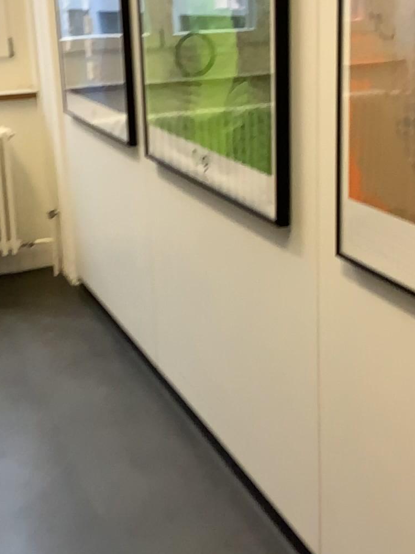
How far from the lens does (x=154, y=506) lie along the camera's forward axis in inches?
95.2

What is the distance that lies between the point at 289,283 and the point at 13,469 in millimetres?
1118

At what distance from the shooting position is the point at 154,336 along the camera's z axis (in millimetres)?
2954

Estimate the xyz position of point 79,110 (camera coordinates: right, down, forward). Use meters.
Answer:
(-0.47, -0.61, 3.18)

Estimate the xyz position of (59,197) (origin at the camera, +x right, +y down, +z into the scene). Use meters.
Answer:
(-0.65, -0.35, 3.82)

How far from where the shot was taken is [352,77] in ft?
5.02

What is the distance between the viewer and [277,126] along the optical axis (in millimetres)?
1886

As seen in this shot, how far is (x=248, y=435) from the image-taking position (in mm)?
2369

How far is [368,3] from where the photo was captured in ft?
4.77

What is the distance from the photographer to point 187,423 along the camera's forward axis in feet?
9.28

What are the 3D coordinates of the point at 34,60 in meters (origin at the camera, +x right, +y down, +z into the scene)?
(-0.82, -1.02, 4.07)

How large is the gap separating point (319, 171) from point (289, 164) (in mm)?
75

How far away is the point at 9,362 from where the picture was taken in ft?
11.0

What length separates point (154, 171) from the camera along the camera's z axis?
8.70ft
